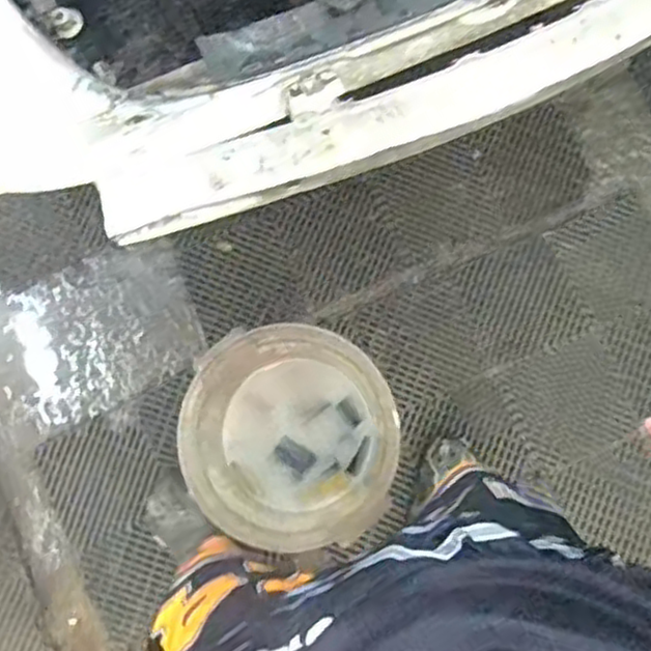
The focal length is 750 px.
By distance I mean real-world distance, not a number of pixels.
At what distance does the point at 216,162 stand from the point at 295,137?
106mm

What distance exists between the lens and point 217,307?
136.2 cm

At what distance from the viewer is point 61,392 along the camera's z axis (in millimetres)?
1326

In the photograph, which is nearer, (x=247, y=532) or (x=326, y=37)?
(x=326, y=37)

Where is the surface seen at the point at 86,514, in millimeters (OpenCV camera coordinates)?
(-414, 325, 1320)

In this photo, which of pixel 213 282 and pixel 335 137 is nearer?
pixel 335 137

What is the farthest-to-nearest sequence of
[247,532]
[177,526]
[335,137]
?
[177,526] → [247,532] → [335,137]

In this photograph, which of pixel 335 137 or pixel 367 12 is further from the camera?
pixel 335 137

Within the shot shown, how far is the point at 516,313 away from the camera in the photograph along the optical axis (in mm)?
1361

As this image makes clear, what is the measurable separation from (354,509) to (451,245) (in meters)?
0.499

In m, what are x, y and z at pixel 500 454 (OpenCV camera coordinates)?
(0.307, 0.225, 1.336)

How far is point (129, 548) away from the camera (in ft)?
4.319

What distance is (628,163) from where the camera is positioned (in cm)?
136.1

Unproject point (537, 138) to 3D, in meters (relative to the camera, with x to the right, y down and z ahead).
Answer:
(0.393, -0.347, 1.360)

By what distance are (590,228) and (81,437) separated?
3.232ft

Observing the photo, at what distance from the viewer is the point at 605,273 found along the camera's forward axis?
135.2 cm

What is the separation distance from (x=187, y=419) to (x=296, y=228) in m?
0.433

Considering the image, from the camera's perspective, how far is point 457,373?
53.55 inches

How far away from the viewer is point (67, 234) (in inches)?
53.27

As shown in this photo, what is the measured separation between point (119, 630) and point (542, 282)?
0.948 m

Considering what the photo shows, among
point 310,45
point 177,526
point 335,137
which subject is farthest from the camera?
point 177,526

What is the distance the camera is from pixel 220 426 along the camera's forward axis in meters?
1.270

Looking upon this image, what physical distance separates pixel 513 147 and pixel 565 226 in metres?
0.173
